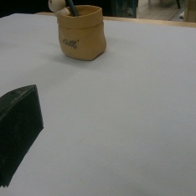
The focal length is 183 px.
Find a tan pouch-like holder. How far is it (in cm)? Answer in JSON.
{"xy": [80, 33], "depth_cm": 29.3}
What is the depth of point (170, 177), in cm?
14.9
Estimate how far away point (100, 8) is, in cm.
30.8
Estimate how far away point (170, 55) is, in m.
0.316
